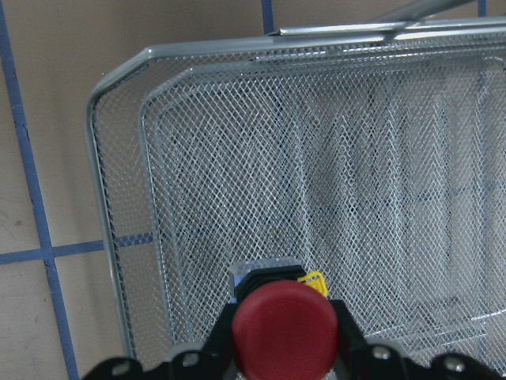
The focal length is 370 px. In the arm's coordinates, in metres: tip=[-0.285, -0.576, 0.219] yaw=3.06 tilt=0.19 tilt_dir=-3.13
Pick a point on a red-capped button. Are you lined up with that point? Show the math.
Red-capped button: at (285, 328)
Going straight down, the gripper lands at: (281, 322)
Offset right in the picture ≈ -0.005 m
Offset up in the picture ≈ 0.010 m
Picture right, in the arm's axes = (cos(yaw), sin(yaw)) = (cos(3.06), sin(3.06)) = (-0.997, 0.082)
Picture up, in the arm's axes = (-sin(yaw), cos(yaw)) = (-0.082, -0.997)
Move = offset right × picture right + offset up × picture up = -0.005 × (-0.997, 0.082) + 0.010 × (-0.082, -0.997) = (0.004, -0.010) m
New position = tip + move = (-0.285, -0.576) + (0.004, -0.010) = (-0.281, -0.586) m
Distance to move = √(0.004² + (-0.010)²) = 0.011 m
Lined up (within 0.02 m)? 0.011 < 0.02, so yes
